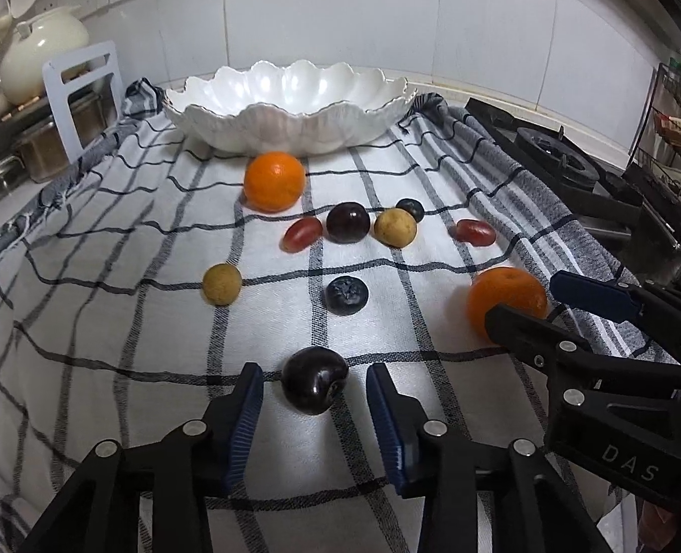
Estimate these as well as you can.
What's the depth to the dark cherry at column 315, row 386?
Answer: about 11.7 cm
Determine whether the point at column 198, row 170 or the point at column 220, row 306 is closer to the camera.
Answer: the point at column 220, row 306
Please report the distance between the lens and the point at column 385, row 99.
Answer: about 34.5 cm
